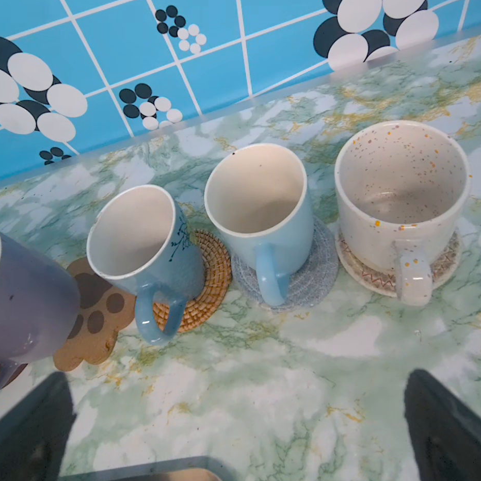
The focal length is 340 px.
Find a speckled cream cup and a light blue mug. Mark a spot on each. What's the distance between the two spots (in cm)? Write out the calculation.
Speckled cream cup: at (403, 169), depth ~ 30.3 cm
Light blue mug: at (165, 261), depth ~ 27.2 cm
Gap in the image plane ~ 21.2 cm
Depth gap = 30.3 - 27.2 = 3.1 cm
Distance = sqrt(gap in the image plane**2 + depth gap**2) = sqrt(21.2**2 + 3.1**2) = 21.4 cm
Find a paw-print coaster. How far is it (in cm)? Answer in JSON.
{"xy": [103, 319], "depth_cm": 36.7}
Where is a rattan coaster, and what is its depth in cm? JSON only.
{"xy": [200, 308], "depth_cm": 34.2}
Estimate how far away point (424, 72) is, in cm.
42.5
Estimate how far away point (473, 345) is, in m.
0.265
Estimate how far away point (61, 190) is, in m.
0.519
